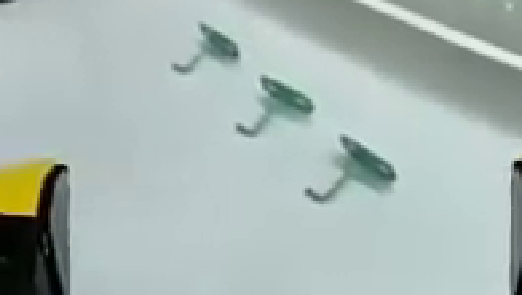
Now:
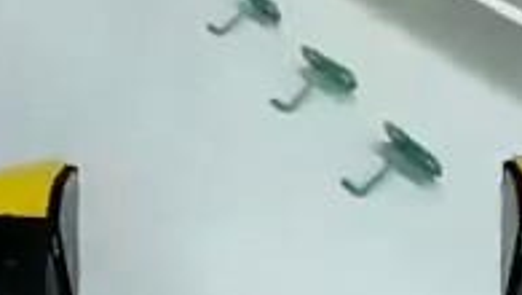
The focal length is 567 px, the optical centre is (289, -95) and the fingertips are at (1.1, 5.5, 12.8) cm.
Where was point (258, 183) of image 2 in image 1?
[228, 198]
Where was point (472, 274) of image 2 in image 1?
[432, 265]
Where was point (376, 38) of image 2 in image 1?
[328, 66]
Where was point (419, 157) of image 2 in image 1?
[375, 165]
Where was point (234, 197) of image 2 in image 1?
[207, 211]
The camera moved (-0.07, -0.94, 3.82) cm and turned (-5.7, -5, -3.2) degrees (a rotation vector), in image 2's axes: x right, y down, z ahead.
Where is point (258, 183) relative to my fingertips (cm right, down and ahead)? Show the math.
Same point in image 1: (228, 198)
Lens distortion: too large to triangulate
Depth ≈ 27.5 cm
Right of the camera ≈ -1.7 cm
Down from the camera ≈ 14.8 cm
Offset = (right, down, depth) − fingertips = (-1.7, 14.8, 27.5) − (1.1, 5.5, 12.8) = (-2.8, 9.3, 14.7) cm
Between the fingers? no
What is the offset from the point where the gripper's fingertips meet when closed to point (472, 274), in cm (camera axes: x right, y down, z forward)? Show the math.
Same point in image 1: (432, 265)
Lens distortion: too large to triangulate
Depth ≈ 22.0 cm
Right of the camera ≈ 8.8 cm
Down from the camera ≈ 17.7 cm
Offset = (right, down, depth) − fingertips = (8.8, 17.7, 22.0) − (1.1, 5.5, 12.8) = (7.7, 12.2, 9.2) cm
Between the fingers? no
